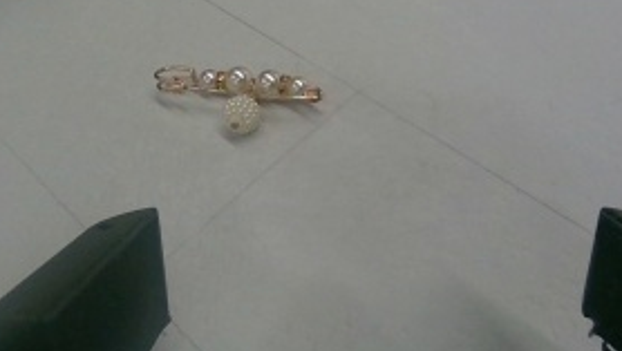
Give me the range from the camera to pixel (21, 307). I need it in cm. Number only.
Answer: 6.2
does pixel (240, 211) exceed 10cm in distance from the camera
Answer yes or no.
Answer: yes
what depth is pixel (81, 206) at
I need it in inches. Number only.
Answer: 5.9
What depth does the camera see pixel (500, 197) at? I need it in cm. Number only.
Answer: 14.0
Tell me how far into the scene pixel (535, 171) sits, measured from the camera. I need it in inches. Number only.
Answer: 5.7
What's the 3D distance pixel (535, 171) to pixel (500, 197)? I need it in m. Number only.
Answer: 0.016
